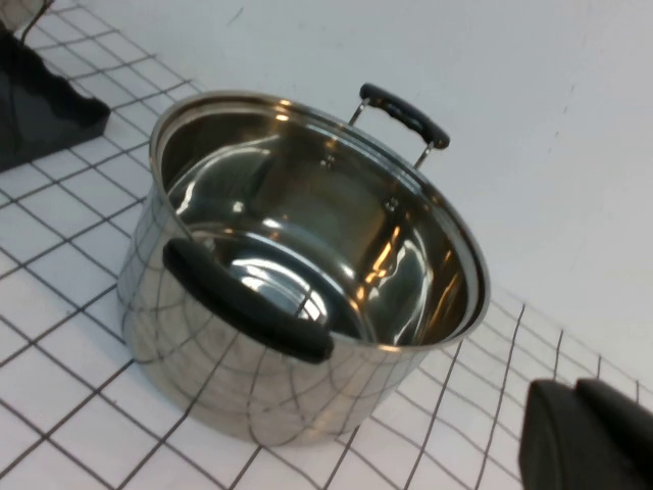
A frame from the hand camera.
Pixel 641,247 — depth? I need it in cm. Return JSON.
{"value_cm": 57}
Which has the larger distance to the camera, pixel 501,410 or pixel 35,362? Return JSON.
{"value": "pixel 501,410"}
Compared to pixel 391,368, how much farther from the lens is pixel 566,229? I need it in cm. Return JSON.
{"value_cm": 25}
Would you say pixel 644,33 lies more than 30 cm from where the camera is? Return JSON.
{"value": true}
